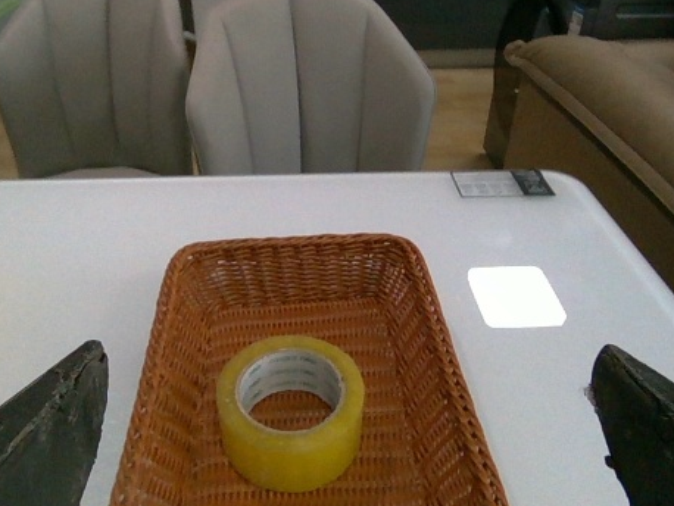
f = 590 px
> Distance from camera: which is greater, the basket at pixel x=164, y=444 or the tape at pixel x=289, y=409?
The tape, by depth.
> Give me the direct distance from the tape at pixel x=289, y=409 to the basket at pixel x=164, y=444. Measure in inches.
Just about 4.3 inches.
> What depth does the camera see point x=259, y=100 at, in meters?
Roughly 1.108 meters from the viewpoint.
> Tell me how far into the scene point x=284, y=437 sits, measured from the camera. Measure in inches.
About 15.8 inches.
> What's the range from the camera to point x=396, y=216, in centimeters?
I'd say 75.6 centimeters.
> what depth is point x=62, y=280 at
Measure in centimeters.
Roughly 63.3 centimeters from the viewpoint.
